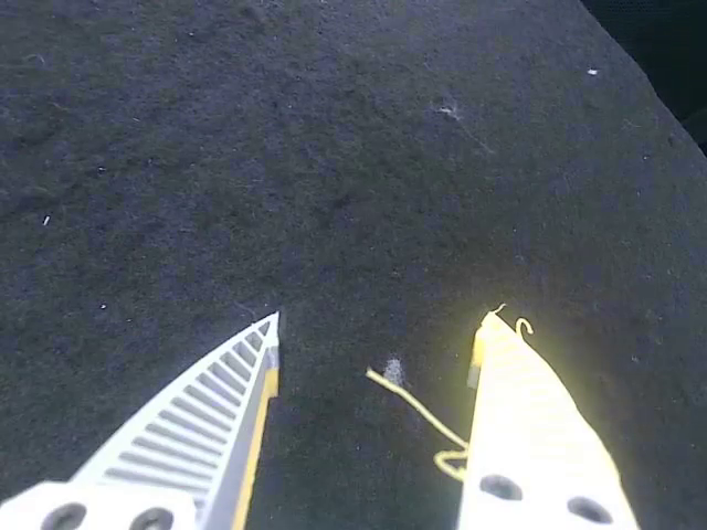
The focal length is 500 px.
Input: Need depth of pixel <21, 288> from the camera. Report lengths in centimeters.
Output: 16.0cm.
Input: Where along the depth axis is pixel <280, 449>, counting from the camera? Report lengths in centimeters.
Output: 17.2cm.
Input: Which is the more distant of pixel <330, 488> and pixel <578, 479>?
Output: Pixel <330, 488>.
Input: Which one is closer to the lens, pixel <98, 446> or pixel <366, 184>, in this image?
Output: Pixel <98, 446>.
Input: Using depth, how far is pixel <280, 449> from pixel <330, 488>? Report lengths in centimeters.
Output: 2.2cm.
